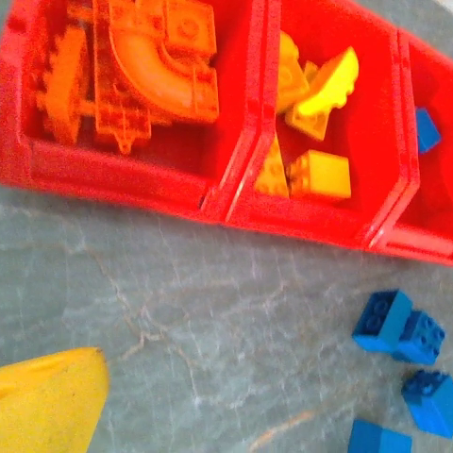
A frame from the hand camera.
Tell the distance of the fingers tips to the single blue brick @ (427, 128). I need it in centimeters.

33.8 cm.

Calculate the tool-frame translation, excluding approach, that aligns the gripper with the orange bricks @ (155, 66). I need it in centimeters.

8.2 cm left, 6.2 cm up.

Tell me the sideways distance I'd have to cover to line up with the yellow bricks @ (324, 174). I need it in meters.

0.028 m right.

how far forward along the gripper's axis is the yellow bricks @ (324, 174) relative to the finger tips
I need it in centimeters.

20.6 cm.

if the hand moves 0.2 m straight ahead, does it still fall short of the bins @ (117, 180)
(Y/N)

N.

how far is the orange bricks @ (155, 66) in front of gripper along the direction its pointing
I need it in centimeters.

17.8 cm.

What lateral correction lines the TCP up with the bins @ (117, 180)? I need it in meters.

0.094 m left.

